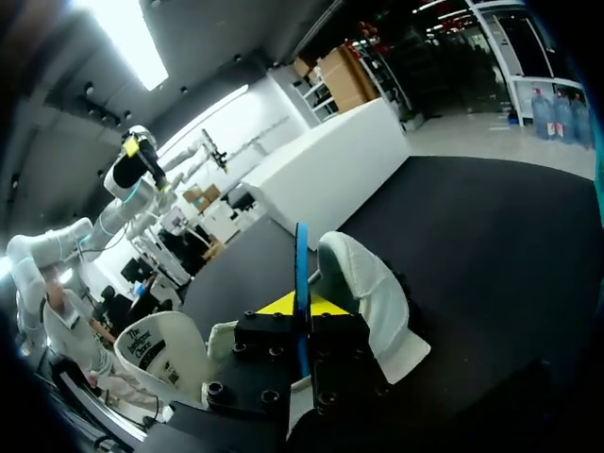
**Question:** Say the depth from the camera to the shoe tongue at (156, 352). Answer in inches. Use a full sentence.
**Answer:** From where the picture was taken, the shoe tongue at (156, 352) is about 3.0 in away.

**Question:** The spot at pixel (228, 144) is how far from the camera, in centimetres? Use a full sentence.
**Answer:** Measured from the camera, the spot at pixel (228, 144) is 413.5 cm away.

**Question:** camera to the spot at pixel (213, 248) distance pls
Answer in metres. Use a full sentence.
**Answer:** In this image, the depth of the spot at pixel (213, 248) is roughly 2.867 m.

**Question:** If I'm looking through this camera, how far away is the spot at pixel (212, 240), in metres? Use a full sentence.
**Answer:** The depth of the spot at pixel (212, 240) is 4.075 m.

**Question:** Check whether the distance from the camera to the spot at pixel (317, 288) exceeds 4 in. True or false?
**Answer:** True

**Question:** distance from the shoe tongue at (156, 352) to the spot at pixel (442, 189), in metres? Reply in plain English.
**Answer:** Straight-line distance, the shoe tongue at (156, 352) to the spot at pixel (442, 189): 0.367 m.

